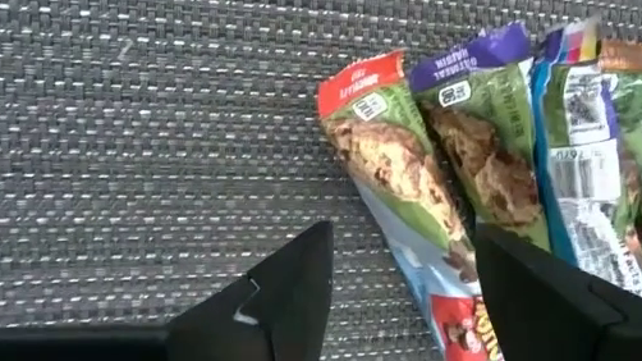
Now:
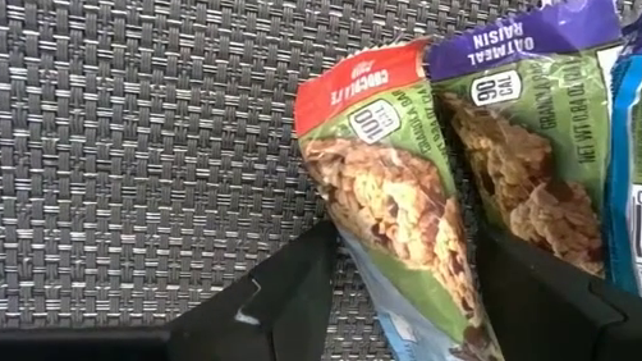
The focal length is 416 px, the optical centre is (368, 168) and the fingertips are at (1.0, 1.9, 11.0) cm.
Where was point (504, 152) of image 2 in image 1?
[465, 136]
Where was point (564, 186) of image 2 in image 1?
[507, 154]
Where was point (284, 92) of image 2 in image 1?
[307, 91]
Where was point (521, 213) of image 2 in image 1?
[481, 176]
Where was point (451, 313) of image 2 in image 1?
[437, 229]
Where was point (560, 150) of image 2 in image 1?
[501, 130]
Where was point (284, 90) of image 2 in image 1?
[306, 86]
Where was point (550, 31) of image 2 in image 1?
[486, 52]
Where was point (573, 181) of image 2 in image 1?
[512, 150]
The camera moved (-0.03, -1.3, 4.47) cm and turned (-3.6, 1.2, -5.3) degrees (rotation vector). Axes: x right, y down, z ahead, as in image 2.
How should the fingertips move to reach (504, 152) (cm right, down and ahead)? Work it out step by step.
Same point in image 1: (465, 136)
Lens distortion: small
Without the rotation = (465, 136) rotated by (3.6, -1.2, 5.3) degrees = (460, 119)
Shift in x = 460 - 504 = -44 px
Pixels from centre = 460 - 368 = 92 px
Depth = (focal length * move right - pixels from centre * move ahead) / shift = (416 * (-0.03) - 92 * 4.47) / (-44) = (-12.48 - 411.24) / (-44) = -423.72 / (-44) = 9.6 cm
Right of the camera = (x - centre x) * depth / focal length = (504 - 368) * 9.6 / 416 = 3.1 cm
Down from the camera = (y - centre y) * depth / focal length = (152 - 168) * 9.6 / 416 = -0.4 cm
From the fingertips = (right, down, depth) - fingertips = (3.1, -0.4, 9.6) - (1.0, 1.9, 11.0) = (2.1, -2.3, -1.4) cm
Would the fingertips close on that exact spot? no
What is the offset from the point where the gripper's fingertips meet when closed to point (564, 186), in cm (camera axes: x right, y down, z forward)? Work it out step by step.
Same point in image 1: (507, 154)
Lens distortion: small
Without the rotation = (507, 154) rotated by (3.6, -1.2, 5.3) degrees = (500, 140)
Shift in x = 500 - 564 = -64 px
Pixels from centre = 500 - 368 = 132 px
Depth = (focal length * move right - pixels from centre * move ahead) / shift = (416 * (-0.03) - 132 * 4.47) / (-64) = (-12.48 - 590.04) / (-64) = -602.52 / (-64) = 9.4 cm
Right of the camera = (x - centre x) * depth / focal length = (564 - 368) * 9.4 / 416 = 4.4 cm
Down from the camera = (y - centre y) * depth / focal length = (186 - 168) * 9.4 / 416 = 0.4 cm
From the fingertips = (right, down, depth) - fingertips = (4.4, 0.4, 9.4) - (1.0, 1.9, 11.0) = (3.4, -1.5, -1.6) cm
Would the fingertips close on that exact spot? no
